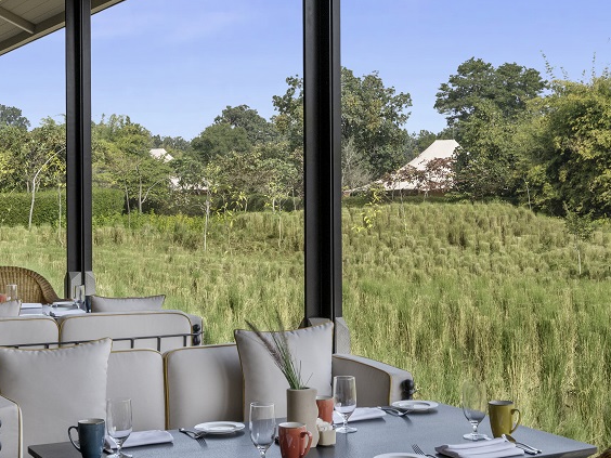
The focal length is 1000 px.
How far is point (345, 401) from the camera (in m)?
3.205
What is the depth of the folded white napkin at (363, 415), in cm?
338.3
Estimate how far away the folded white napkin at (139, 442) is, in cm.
307.8
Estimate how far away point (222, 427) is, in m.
3.213
